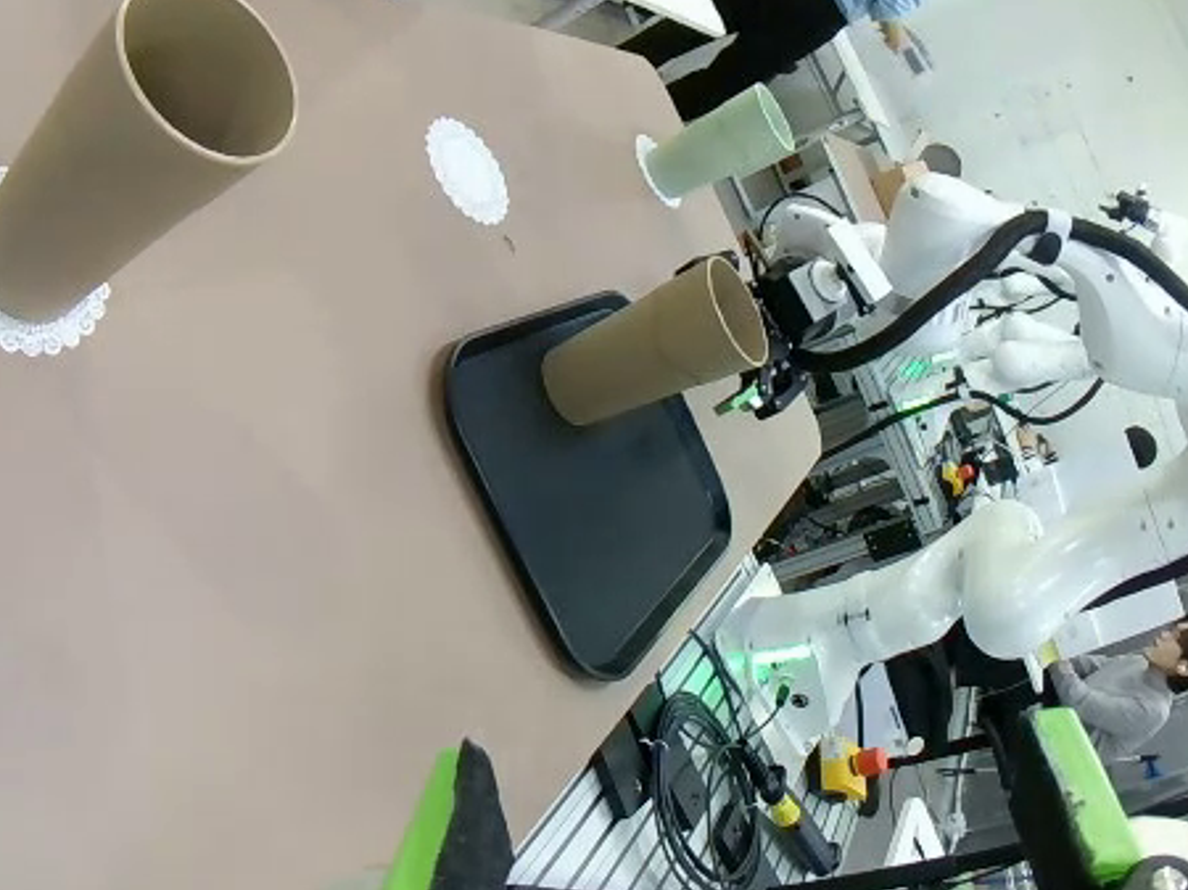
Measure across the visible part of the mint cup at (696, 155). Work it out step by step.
Physical size ≈ 17.2 cm
Endpoints: (648, 178), (782, 116)
Size in pixels = √((782 - 648)² + (178 - 116)²) = 148 px
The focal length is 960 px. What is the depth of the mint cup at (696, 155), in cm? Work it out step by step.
Distance = focal length × physical size / size in pixels = 960 × 17.2 / 148 = 111.6 cm
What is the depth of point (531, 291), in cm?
75.9
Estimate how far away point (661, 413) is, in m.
0.887
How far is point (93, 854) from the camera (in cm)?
30.7
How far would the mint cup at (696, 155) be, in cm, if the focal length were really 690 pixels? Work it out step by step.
Distance = focal length × physical size / size in pixels = 690 × 17.2 / 148 = 80.2 cm
